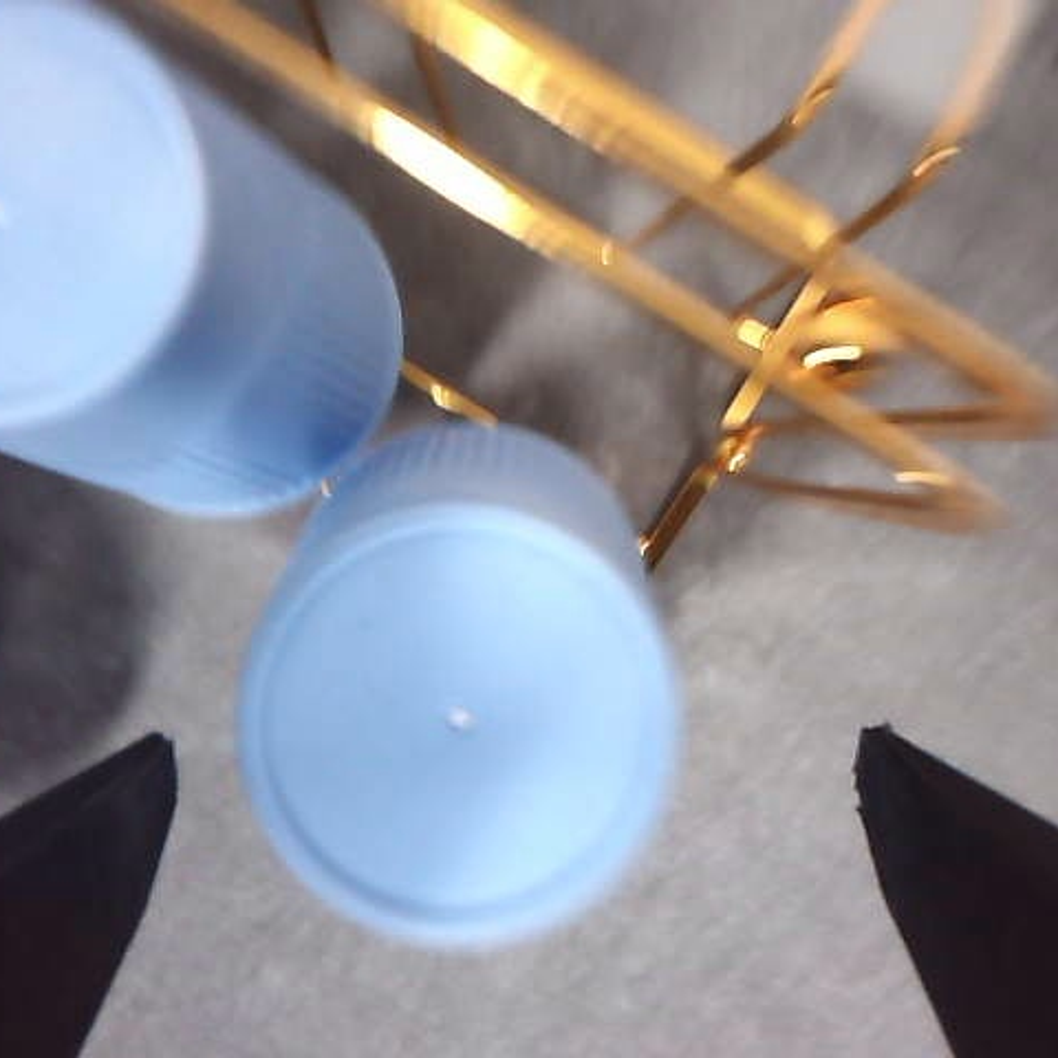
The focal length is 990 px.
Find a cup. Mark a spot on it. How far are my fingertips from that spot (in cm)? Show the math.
Where the fingertips would meet: pixel (523, 764), depth ≈ 12.3 cm
Cup: pixel (461, 704), depth ≈ 12.5 cm
Ahead = object depth - fingertip depth = 12.5 - 12.3 = 0.2 cm
Right of the fingertips ≈ -0.8 cm
Down from the fingertips ≈ -0.7 cm
Distance = √(ahead² + right² + down²) = √(0.2² + (-0.8)² + (-0.7)²) = 1.1 cm
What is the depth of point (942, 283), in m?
0.257
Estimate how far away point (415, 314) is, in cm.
26.1
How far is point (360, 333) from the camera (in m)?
0.195
